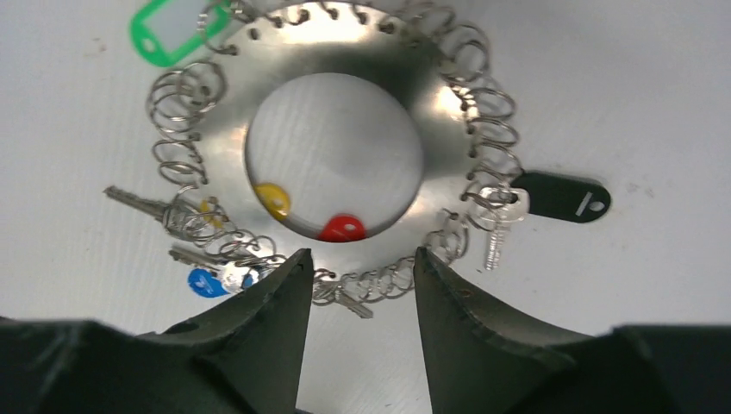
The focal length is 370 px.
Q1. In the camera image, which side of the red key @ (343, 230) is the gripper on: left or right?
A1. Right.

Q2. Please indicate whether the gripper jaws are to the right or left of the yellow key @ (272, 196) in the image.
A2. Right.

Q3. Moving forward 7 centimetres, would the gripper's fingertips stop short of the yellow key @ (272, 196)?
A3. No.

